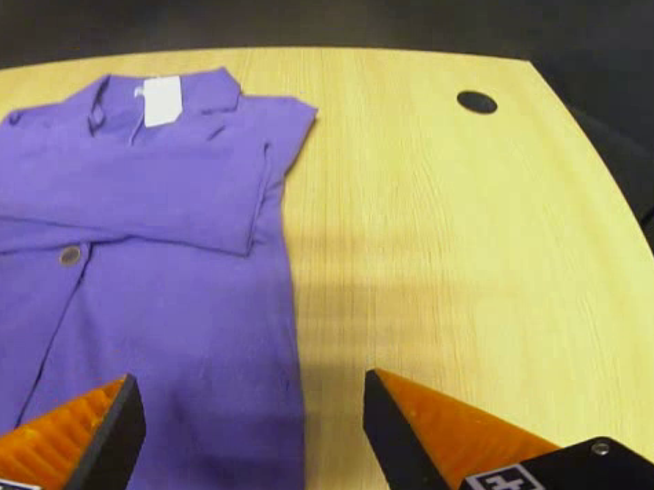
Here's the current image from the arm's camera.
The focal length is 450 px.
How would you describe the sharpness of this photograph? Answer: The photograph is somewhat soft and lacks fine detail.
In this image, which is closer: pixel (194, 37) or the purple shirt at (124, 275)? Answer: the purple shirt at (124, 275)
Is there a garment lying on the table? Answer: Yes, a garment is lying on the table.
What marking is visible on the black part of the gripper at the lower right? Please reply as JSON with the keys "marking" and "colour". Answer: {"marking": "plus-shaped cross", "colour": "white"}
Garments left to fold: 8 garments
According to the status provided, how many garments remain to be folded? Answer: 8 garments
